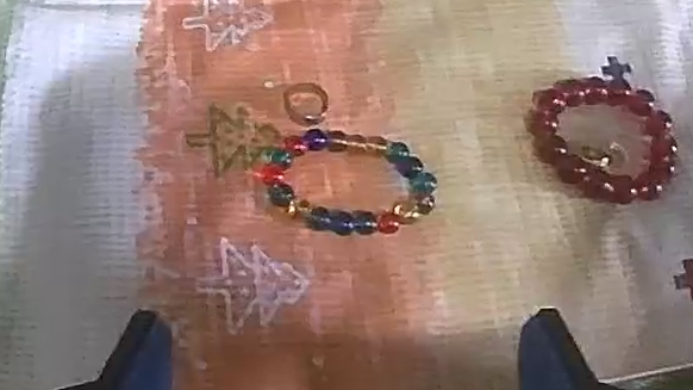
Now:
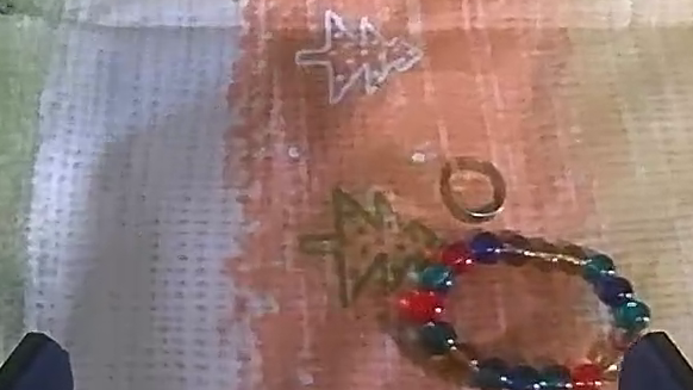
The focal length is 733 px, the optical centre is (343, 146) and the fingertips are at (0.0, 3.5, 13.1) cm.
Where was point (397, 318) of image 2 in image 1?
[253, 184]
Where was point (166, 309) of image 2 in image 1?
[96, 181]
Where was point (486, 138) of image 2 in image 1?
[317, 71]
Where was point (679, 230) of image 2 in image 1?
[460, 127]
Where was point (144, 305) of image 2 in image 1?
[81, 180]
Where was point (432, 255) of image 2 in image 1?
[278, 146]
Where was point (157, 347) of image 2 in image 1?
[91, 205]
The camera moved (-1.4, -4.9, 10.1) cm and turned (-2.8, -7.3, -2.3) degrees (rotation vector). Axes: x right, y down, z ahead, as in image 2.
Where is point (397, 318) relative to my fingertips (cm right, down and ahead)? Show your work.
In image 1: (253, 184)
Lens distortion: small
With the camera's turn undone = (253, 184) rotated by (2.8, 7.3, 2.3) degrees = (346, 146)
Shift in y = 146 - 318 = -172 px
Pixels from centre = 146 - 146 = 0 px
Depth = (focal length · move down - pixels from centre · move ahead) / shift = (733 · (-4.9) - 0 · 10.1) / (-172) = (-3591.7 - 0) / (-172) = -3591.7 / (-172) = 20.9 cm
Right of the camera = (x - centre x) · depth / focal length = (397 - 343) · 20.9 / 733 = 1.5 cm
Down from the camera = (y - centre y) · depth / focal length = (318 - 146) · 20.9 / 733 = 4.9 cm
Offset = (right, down, depth) - fingertips = (1.5, 4.9, 20.9) - (0.0, 3.5, 13.1) = (1.5, 1.4, 7.8) cm
If I closed now, would that point be between the fingertips? no
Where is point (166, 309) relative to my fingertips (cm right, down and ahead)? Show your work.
In image 1: (96, 181)
Lens distortion: small
With the camera's turn undone = (96, 181) rotated by (2.8, 7.3, 2.3) degrees = (196, 137)
Shift in y = 137 - 309 = -172 px
Pixels from centre = 137 - 146 = -9 px
Depth = (focal length · move down - pixels from centre · move ahead) / shift = (733 · (-4.9) - (-9) · 10.1) / (-172) = (-3591.7 - (-90.9)) / (-172) = -3500.8 / (-172) = 20.4 cm
Right of the camera ≈ -5.1 cm
Down from the camera ≈ 4.7 cm
Offset = (right, down, depth) - fingertips = (-5.1, 4.7, 20.4) - (0.0, 3.5, 13.1) = (-5.1, 1.2, 7.3) cm
If I closed now, would that point be between the fingertips? no
